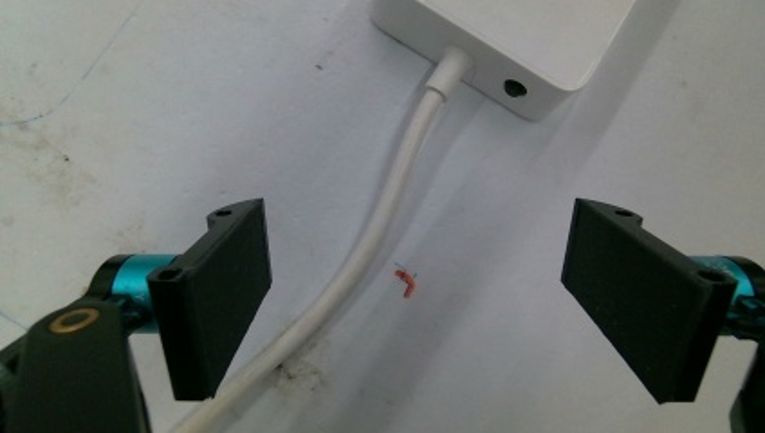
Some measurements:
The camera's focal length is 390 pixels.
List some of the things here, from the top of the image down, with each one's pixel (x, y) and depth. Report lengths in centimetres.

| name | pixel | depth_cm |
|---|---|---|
| white adapter box | [529, 56] | 13.4 |
| white cable | [455, 64] | 14.5 |

